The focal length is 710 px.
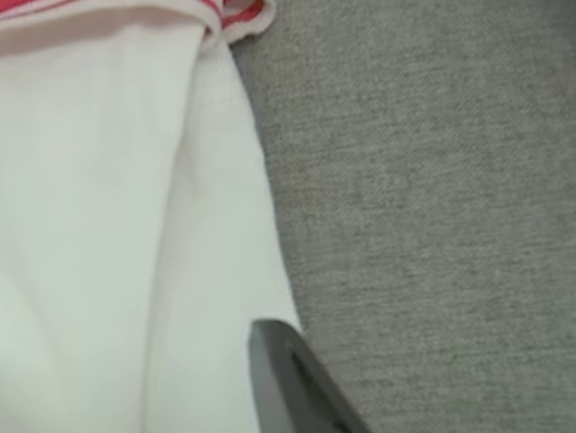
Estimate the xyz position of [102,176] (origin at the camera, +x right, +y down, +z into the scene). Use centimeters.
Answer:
(-3.6, -0.8, 13.9)

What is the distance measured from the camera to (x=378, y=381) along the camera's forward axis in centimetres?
15.0

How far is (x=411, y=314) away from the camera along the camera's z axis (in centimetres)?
15.5

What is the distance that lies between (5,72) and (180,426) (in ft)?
0.279

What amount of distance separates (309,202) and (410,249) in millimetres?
23

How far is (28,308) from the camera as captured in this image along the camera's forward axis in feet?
0.424

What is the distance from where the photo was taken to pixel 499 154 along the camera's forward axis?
0.170m

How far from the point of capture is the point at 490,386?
0.150m

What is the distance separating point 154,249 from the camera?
132 mm

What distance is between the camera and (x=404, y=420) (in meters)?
0.147

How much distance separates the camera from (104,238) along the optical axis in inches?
5.26

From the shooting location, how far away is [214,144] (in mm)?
149

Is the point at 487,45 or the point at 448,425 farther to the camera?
the point at 487,45

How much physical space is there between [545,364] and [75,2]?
0.386ft

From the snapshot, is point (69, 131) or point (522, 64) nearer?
point (69, 131)

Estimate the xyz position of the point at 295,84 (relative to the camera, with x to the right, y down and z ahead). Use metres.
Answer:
(0.001, -0.031, 0.177)

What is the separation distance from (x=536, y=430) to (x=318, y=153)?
2.79 inches

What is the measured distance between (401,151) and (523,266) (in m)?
0.034

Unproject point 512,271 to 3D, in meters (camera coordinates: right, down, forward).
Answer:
(0.043, 0.011, 0.159)

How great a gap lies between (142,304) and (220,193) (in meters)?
0.029
